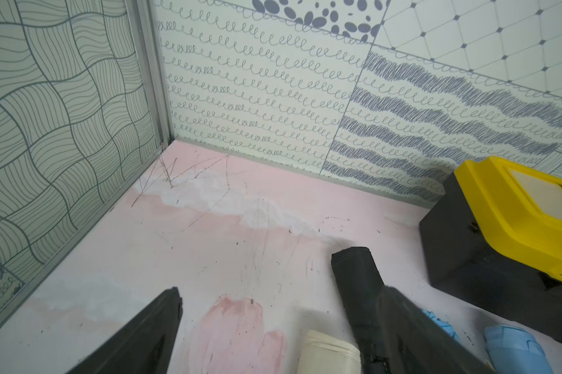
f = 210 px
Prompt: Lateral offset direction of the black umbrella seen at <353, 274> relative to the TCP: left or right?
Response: right

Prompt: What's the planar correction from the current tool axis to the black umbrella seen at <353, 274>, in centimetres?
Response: 10.6 to the right and 15.9 down

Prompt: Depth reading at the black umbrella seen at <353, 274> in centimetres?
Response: 30.1

